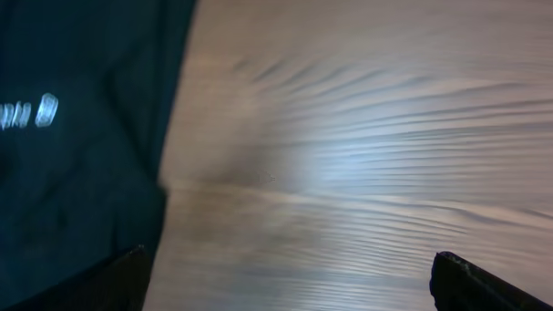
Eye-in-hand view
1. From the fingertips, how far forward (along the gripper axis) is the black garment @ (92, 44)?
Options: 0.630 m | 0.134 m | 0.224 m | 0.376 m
0.224 m
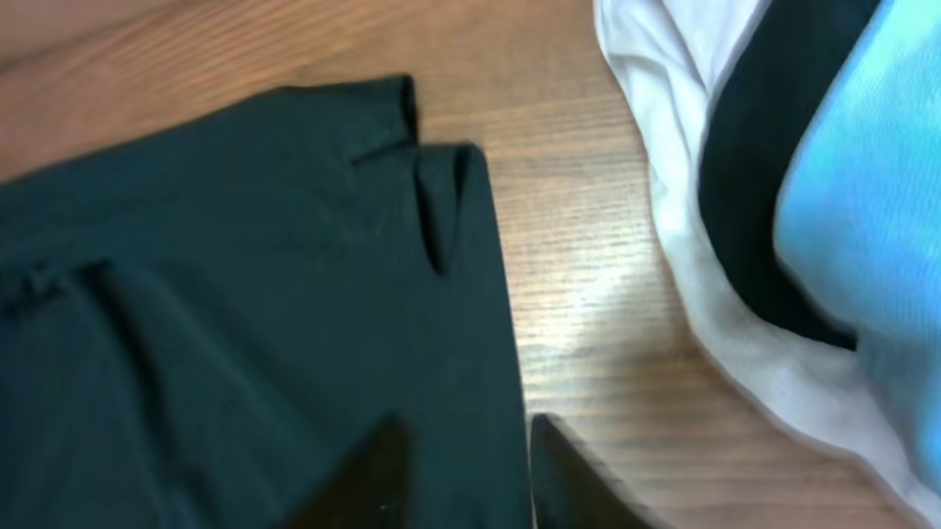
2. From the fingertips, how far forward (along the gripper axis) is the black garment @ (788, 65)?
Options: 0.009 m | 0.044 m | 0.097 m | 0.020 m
0.044 m
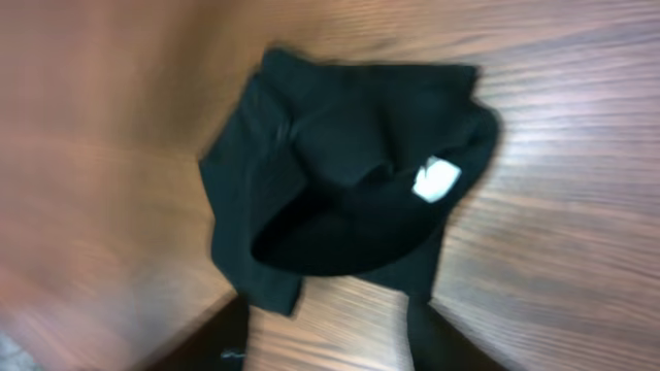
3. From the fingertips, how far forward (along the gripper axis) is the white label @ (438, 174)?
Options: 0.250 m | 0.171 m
0.171 m
